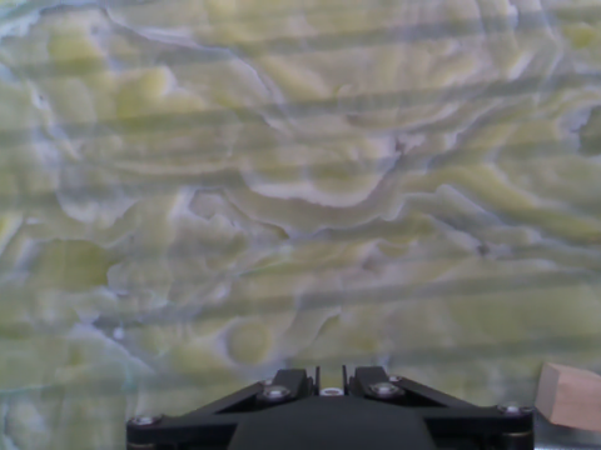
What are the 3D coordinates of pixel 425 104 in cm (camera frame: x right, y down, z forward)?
(7.6, -7.4, 34.1)

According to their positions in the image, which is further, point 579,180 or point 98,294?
point 98,294

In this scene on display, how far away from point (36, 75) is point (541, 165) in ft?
1.031

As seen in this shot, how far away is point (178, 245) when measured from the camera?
1.157 feet

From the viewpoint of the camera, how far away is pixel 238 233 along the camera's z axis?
350mm

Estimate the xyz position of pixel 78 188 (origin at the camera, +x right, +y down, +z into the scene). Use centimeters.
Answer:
(-13.6, -2.3, 35.9)

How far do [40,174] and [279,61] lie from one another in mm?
162

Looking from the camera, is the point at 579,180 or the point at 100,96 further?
the point at 100,96

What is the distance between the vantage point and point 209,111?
353 millimetres

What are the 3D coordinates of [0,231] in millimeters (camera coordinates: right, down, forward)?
(-183, 4, 362)

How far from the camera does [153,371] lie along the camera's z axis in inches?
13.92

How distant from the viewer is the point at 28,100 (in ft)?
1.190

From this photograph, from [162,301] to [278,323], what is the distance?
0.072 m

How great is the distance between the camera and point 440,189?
340 mm

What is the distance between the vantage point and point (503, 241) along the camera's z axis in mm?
336

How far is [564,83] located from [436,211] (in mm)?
110

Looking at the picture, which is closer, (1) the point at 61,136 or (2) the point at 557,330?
(2) the point at 557,330

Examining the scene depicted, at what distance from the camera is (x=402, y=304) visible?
1.120ft

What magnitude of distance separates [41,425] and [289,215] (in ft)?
0.648

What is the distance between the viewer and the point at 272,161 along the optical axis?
349mm

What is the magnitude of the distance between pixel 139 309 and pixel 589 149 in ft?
0.950
